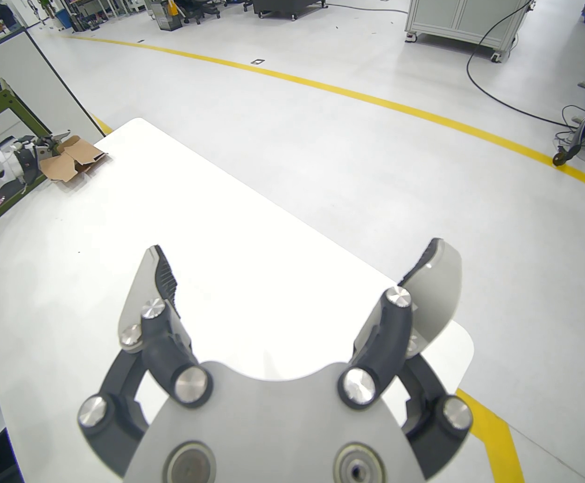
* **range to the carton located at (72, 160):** 0.52 meters.
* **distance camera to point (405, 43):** 2.15 meters.
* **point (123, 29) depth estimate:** 2.52 meters.
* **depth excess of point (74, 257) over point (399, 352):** 0.37 meters.
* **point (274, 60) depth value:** 2.08 meters.
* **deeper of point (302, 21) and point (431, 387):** Point (302, 21).
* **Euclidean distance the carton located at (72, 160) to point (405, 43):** 3.09 meters.
